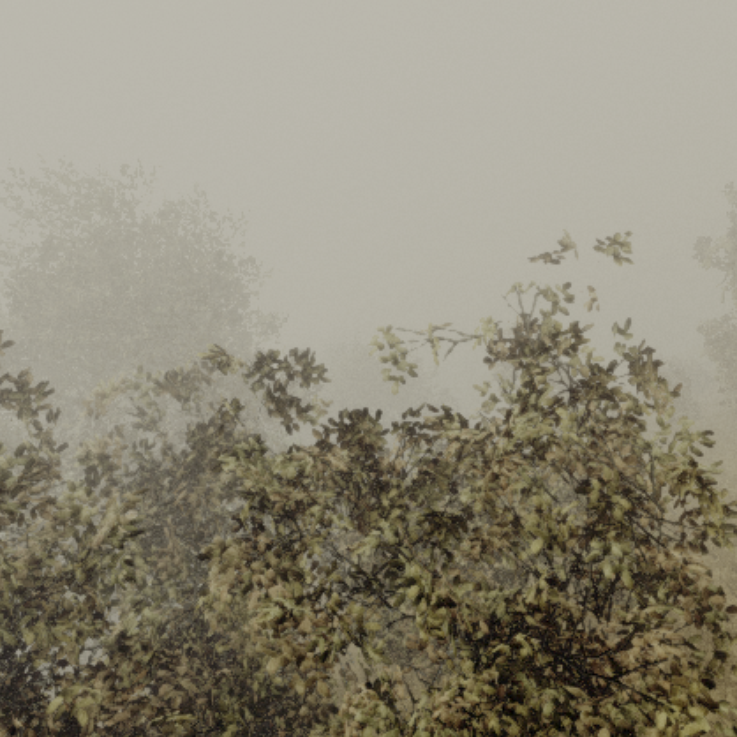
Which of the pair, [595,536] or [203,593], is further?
[203,593]

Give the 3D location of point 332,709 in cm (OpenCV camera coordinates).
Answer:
(-49, 442, 744)

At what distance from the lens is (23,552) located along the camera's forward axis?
578 cm

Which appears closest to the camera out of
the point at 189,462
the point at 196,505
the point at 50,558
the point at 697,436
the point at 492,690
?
the point at 492,690

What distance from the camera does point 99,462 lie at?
295 inches

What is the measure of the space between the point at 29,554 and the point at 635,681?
5.38 meters

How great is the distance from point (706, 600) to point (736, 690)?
12.9ft

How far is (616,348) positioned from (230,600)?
15.0 ft

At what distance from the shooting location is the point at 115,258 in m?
19.2

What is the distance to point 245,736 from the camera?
5.75 m

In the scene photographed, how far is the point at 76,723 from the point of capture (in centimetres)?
560

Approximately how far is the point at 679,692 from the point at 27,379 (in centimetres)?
647

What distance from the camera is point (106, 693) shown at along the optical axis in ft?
18.2

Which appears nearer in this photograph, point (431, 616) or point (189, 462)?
point (431, 616)

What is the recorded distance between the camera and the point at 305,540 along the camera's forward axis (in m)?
5.22

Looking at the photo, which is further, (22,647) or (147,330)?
(147,330)

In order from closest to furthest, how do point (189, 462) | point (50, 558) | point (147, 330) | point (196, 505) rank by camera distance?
point (50, 558) < point (196, 505) < point (189, 462) < point (147, 330)

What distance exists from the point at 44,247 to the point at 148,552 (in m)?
12.2

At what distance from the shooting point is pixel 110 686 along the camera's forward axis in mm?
5617

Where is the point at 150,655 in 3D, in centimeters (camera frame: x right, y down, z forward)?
(-227, 296, 584)

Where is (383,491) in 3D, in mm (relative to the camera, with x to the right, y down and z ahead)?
(127, 1170, 5457)

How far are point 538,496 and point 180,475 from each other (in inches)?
189
